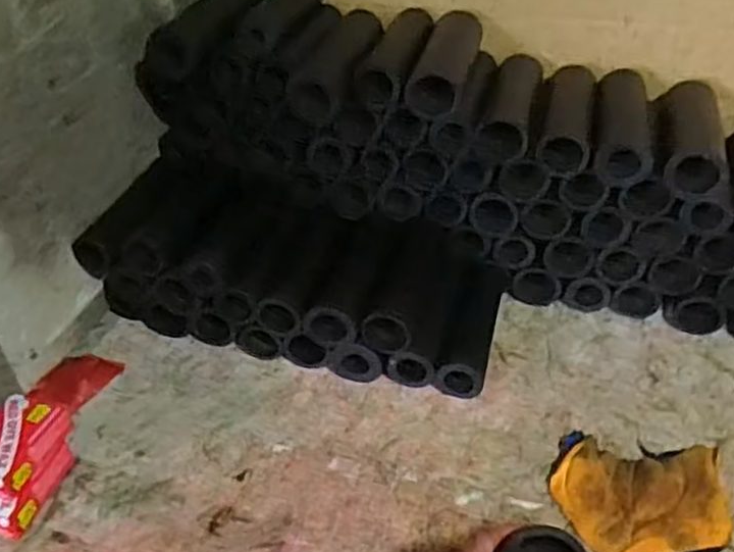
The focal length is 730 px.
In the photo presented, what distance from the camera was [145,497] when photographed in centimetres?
67.0

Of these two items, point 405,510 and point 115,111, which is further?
point 115,111

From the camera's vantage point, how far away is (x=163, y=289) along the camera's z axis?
30.99 inches

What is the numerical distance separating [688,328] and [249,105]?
0.562 metres

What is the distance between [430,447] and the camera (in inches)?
28.05

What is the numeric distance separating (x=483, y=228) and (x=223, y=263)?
0.296m

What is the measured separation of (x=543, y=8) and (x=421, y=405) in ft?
1.596

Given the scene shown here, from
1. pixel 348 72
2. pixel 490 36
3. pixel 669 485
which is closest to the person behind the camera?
pixel 669 485

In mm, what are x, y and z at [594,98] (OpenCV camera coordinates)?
(251, -195, 799)

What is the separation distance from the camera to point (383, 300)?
769mm

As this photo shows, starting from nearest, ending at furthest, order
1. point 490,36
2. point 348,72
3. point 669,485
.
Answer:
point 669,485, point 348,72, point 490,36

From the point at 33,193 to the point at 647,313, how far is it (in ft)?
2.228

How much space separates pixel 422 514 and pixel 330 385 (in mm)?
185

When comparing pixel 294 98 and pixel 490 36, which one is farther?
pixel 490 36

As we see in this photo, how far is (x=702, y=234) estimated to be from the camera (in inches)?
29.76

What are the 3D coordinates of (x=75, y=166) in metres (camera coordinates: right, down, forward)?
(-0.315, -0.118, 0.785)

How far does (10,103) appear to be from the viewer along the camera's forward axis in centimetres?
67.0

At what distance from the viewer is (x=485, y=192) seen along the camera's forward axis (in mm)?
809

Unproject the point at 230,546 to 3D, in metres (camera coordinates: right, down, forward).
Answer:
(-0.118, 0.234, 0.628)

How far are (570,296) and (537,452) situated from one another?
22.7cm

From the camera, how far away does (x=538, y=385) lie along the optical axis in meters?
0.777

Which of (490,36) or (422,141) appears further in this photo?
(490,36)

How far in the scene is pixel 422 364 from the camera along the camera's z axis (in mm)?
759
